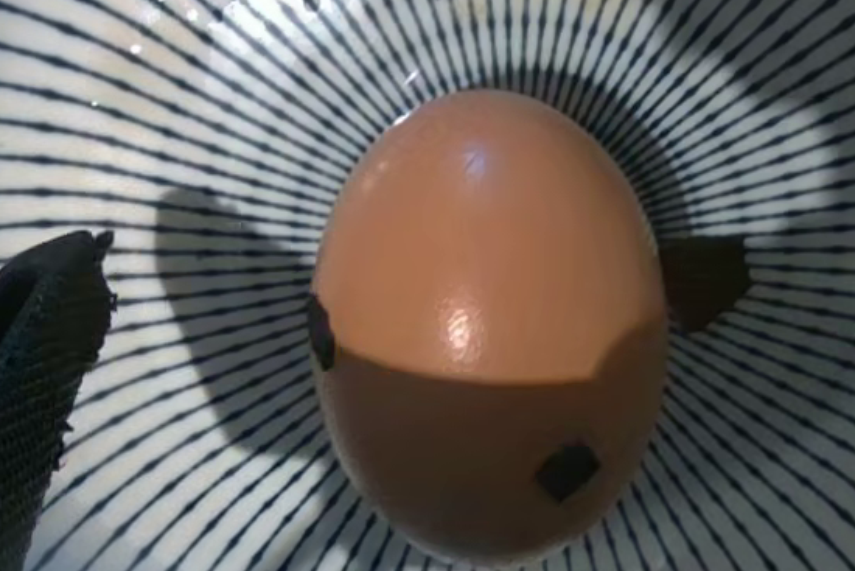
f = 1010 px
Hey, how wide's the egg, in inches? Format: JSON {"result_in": 1.8}
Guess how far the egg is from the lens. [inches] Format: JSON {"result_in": 4.3}
